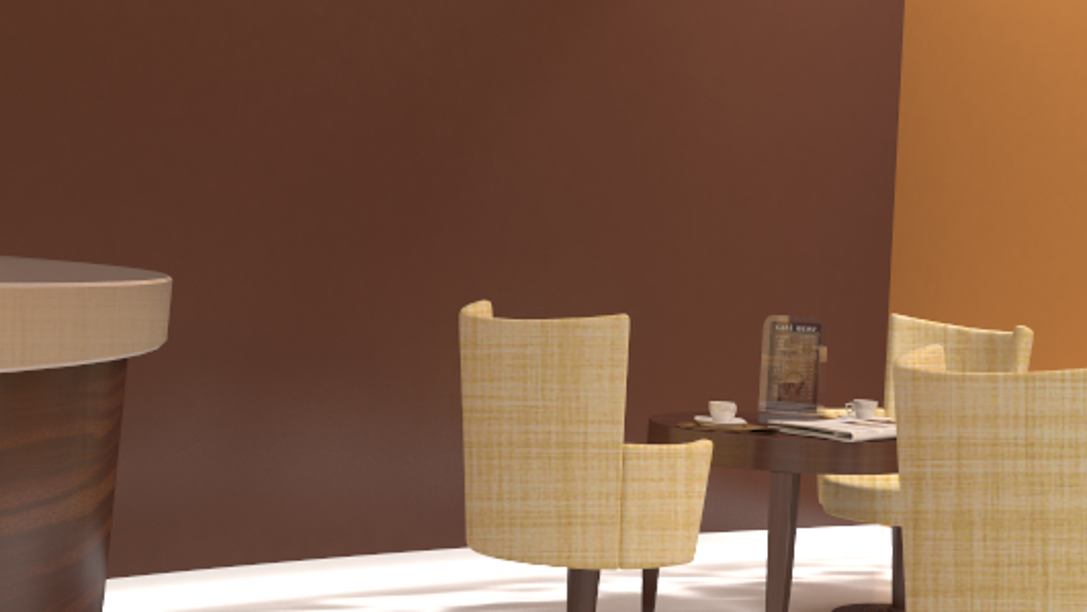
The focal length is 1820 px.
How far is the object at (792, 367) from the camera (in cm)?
569.1
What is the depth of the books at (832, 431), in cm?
542.0
